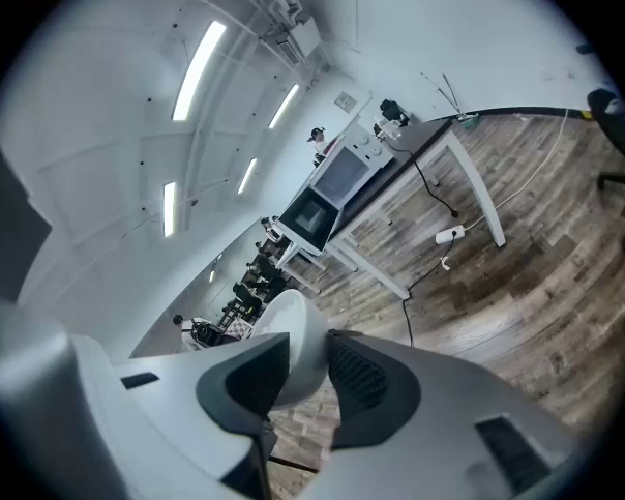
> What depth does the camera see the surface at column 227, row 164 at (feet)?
Its depth is about 11.9 ft.
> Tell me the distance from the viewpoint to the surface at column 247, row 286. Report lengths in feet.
Maybe 12.2 ft.
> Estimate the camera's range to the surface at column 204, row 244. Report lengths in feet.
Roughly 12.7 ft.
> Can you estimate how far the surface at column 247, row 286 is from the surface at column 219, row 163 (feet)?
Just about 10.7 ft.
